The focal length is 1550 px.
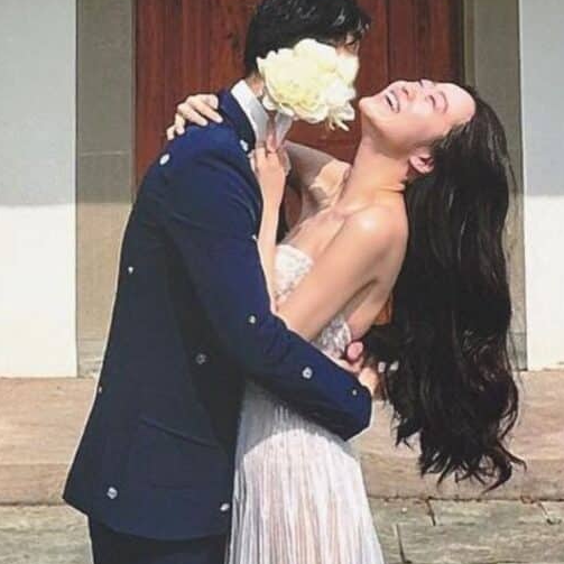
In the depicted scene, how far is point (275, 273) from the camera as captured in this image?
2333 mm

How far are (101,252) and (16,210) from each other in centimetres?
43

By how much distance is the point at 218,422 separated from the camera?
230cm

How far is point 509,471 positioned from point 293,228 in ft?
1.76

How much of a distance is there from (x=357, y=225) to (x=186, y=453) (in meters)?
0.42

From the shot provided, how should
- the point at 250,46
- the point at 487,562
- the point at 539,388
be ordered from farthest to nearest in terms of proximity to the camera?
the point at 539,388 > the point at 487,562 > the point at 250,46

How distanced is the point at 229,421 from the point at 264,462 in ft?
0.31

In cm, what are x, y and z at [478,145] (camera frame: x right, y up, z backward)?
(30, 21, -237)

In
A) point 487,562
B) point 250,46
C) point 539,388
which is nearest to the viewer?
point 250,46

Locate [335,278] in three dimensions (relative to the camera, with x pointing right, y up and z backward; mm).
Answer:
(80, 5, -2303)

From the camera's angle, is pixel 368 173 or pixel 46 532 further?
pixel 46 532

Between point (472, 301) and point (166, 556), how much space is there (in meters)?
0.62

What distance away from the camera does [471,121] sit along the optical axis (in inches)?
93.5

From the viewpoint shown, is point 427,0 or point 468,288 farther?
point 427,0

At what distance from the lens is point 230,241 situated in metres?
2.15

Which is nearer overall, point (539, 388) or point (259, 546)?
point (259, 546)

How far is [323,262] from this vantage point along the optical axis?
2.31 meters

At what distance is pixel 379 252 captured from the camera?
2325 millimetres

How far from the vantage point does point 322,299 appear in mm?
2303

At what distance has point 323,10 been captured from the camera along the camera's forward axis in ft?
7.39

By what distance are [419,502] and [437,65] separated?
248cm

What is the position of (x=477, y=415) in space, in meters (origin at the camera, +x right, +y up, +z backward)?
(0.31, -0.21, -2.47)

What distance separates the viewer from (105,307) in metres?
6.99
